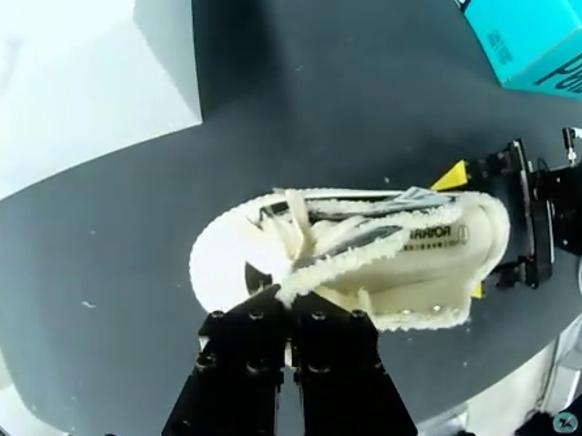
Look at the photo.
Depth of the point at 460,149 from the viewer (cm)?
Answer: 23.6 centimeters
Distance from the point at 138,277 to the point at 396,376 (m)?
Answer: 0.260 meters
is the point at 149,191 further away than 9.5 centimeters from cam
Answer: Yes
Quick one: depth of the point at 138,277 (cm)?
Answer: 22.0 centimeters
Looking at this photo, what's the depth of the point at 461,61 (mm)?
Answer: 241 millimeters
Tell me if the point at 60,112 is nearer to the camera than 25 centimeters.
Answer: Yes
